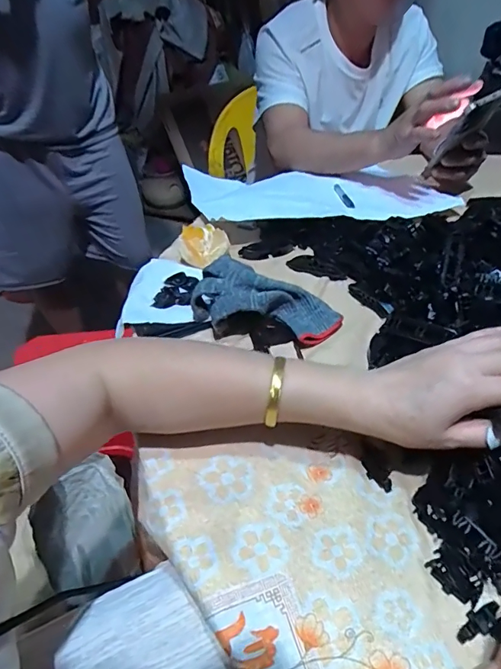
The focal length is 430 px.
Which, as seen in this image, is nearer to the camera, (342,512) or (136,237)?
(342,512)

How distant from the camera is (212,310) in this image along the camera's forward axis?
1.502ft

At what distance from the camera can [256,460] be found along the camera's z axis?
0.358m

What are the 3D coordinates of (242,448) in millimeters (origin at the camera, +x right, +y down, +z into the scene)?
(-7, 96, 366)

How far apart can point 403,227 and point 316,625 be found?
0.487 m

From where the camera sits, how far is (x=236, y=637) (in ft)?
0.860

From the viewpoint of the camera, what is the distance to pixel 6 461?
235mm

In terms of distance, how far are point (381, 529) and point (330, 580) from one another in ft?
0.180

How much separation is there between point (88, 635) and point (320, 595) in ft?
0.600

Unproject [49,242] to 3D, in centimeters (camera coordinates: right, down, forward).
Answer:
(-55.4, -25.3, 120.4)

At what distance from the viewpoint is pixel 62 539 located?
69.6 cm

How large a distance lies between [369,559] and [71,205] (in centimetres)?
108.2

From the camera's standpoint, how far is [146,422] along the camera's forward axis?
325 mm

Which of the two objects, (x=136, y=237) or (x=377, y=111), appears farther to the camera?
(x=136, y=237)

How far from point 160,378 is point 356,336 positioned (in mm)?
243

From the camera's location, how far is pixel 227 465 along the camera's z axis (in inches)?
13.89

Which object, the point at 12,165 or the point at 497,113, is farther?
the point at 497,113

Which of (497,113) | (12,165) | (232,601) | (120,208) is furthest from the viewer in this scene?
(497,113)

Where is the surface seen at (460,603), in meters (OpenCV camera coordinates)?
(0.137, 0.176, 0.279)

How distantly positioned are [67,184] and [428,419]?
40.20 inches

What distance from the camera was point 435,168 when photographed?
0.746 metres

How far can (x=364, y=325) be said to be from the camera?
496mm

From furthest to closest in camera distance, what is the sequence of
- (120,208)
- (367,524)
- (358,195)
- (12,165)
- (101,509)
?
1. (120,208)
2. (12,165)
3. (358,195)
4. (101,509)
5. (367,524)
